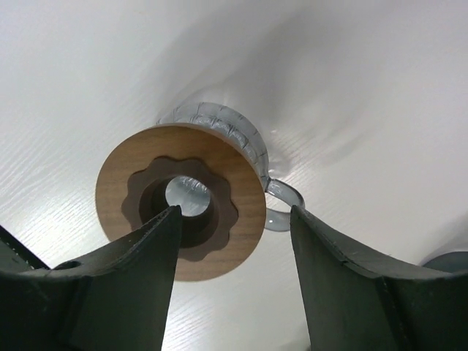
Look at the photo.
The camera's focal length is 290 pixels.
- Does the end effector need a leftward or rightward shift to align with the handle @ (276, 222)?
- right
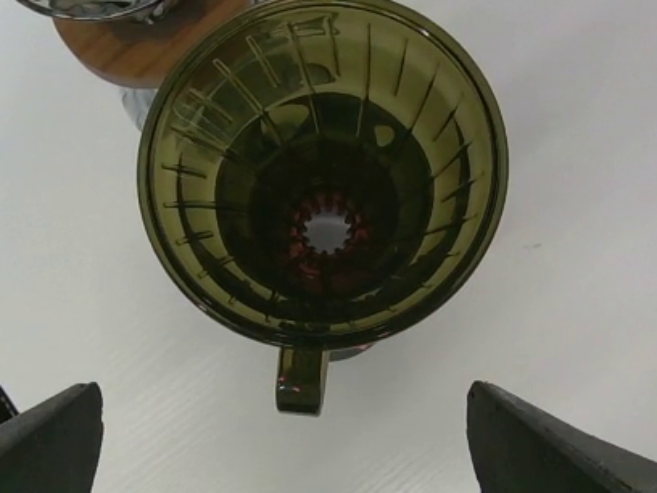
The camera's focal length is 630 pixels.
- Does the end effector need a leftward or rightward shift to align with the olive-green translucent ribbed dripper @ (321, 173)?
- right
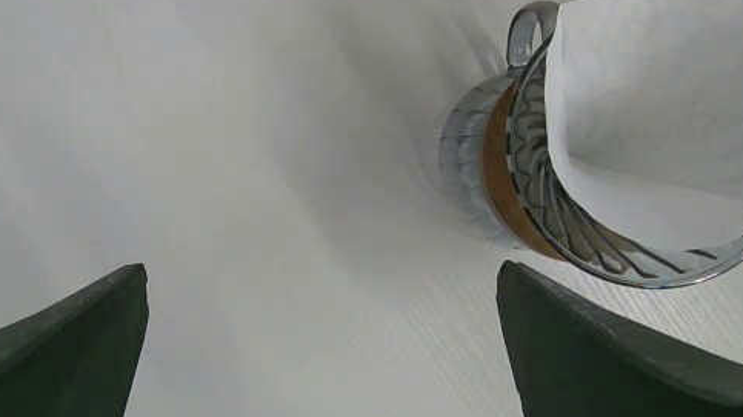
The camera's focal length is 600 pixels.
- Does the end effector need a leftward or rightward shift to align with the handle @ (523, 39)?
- right
